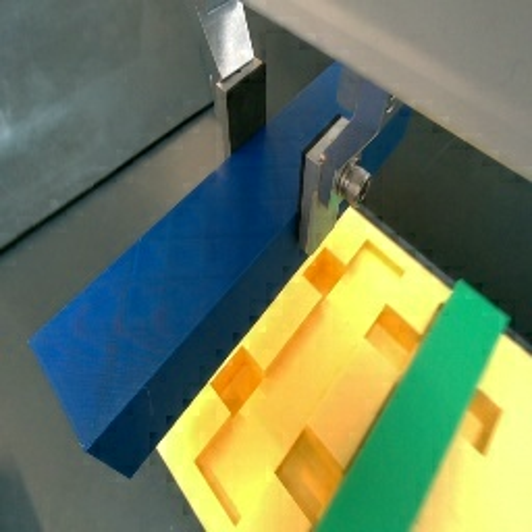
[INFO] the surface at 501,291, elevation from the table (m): 0.021
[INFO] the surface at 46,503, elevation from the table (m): 0.000
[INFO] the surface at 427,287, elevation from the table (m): 0.052
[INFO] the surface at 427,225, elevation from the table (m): 0.025
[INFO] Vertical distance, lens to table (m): 0.279
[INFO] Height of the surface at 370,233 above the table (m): 0.052
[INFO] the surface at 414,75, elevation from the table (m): 0.246
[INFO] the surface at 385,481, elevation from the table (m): 0.078
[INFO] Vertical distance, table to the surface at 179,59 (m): 0.044
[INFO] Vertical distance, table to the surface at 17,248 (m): 0.000
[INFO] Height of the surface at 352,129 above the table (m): 0.212
